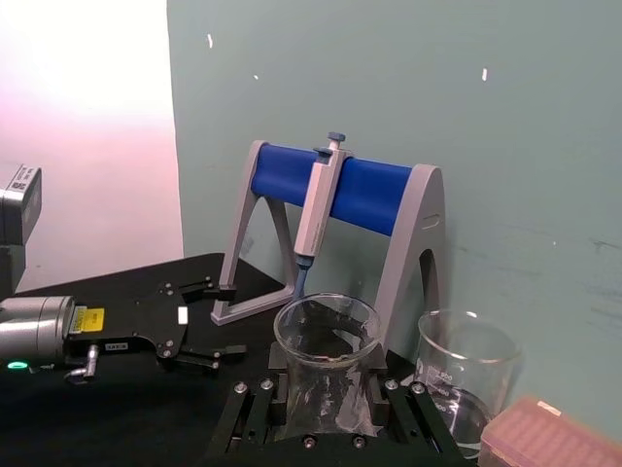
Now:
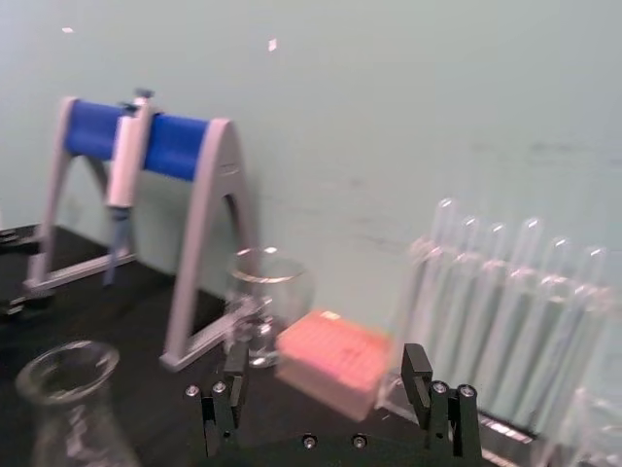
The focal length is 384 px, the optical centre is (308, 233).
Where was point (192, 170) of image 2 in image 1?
[391, 222]
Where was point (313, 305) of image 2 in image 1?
[516, 385]
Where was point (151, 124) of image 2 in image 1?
[340, 169]
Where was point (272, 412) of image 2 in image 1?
out of view
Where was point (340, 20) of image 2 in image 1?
[590, 37]
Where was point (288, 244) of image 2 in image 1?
[489, 310]
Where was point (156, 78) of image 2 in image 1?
[340, 119]
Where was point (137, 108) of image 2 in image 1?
[330, 153]
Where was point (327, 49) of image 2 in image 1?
[564, 75]
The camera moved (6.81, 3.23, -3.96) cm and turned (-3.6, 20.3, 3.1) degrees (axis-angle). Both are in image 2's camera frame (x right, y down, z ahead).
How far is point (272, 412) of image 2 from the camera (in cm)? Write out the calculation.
Match in image 1: out of view, so can't triangulate
Estimated depth ≈ 38.6 cm
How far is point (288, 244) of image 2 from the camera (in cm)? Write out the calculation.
Match in image 1: (489, 310)
Lens distortion: small
Corrected for the turn = (489, 310) rotated by (3.6, -20.3, -3.1) degrees = (343, 274)
Shift in x = 343 - 288 = 55 px
Pixels from centre = 343 - 308 = 35 px
Depth = (focal length * move right - pixels from centre * move ahead) / shift = (384 * 6.81 - 35 * (-3.96)) / 55 = (2615.04 - (-138.6)) / 55 = 2753.64 / 55 = 50.1 cm
